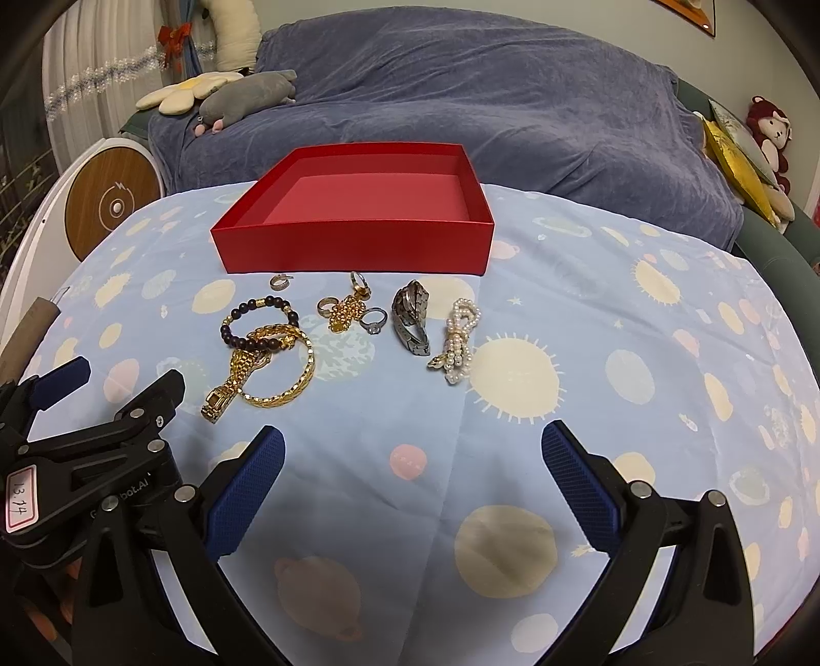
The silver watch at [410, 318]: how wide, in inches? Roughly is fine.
approximately 1 in
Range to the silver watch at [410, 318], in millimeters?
approximately 217 mm
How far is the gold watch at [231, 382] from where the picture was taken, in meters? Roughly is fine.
approximately 0.18 m
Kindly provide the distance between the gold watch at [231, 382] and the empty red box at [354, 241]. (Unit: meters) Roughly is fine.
approximately 0.14 m
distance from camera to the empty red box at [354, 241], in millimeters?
approximately 237 mm
